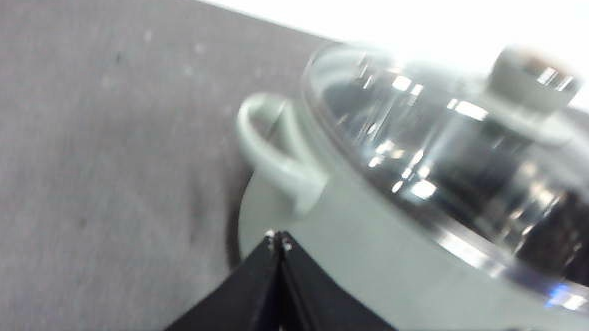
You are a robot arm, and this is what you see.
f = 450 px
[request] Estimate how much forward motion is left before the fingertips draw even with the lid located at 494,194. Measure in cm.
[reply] about 18.3 cm
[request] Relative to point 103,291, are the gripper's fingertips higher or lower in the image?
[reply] higher
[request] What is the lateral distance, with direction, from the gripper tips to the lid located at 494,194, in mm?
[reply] right by 156 mm
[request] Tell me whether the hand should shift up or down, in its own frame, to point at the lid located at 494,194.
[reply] down
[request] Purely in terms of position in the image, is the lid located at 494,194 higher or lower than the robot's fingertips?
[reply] higher
